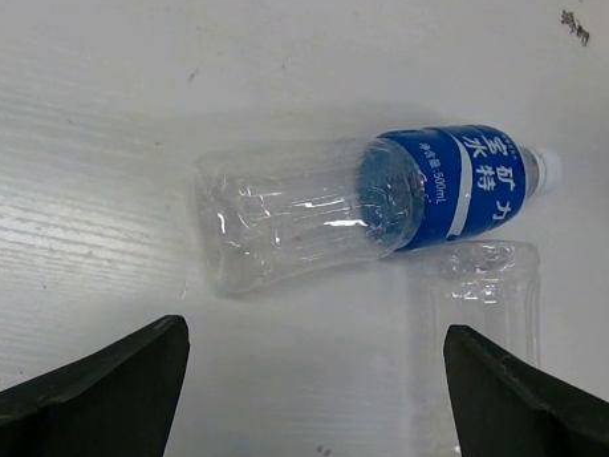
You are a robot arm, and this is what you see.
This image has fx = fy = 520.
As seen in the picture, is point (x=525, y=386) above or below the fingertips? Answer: below
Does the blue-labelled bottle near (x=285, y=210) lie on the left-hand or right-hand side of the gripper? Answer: left
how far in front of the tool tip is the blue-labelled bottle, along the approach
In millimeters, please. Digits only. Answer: 124
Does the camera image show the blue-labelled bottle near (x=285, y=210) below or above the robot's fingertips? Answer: above
